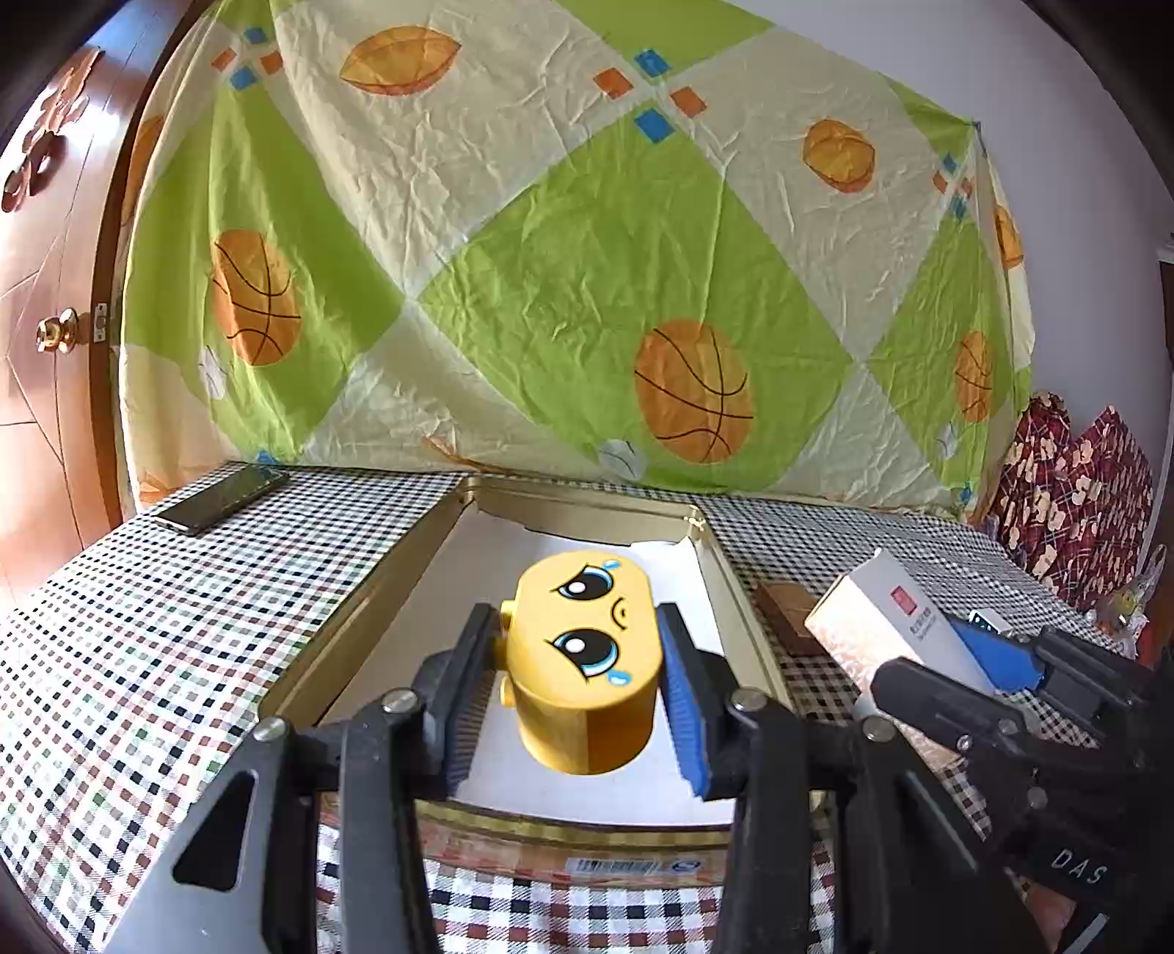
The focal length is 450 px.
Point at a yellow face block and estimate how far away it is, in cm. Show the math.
Location: (580, 664)
Edges: (503, 666), (662, 657)
Apparent size = sqrt((662 - 503)^2 + (666 - 657)^2) = 159 px
True size ≈ 3.7 cm
Distance = focal length * true size / apparent size = 450 * 3.7 / 159 = 10.5 cm
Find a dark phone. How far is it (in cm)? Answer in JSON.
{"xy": [205, 508], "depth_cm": 32.2}
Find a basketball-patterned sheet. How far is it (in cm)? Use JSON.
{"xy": [662, 243], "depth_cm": 41.3}
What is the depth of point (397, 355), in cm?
44.0
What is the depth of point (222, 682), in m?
0.167
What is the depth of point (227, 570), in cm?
25.6
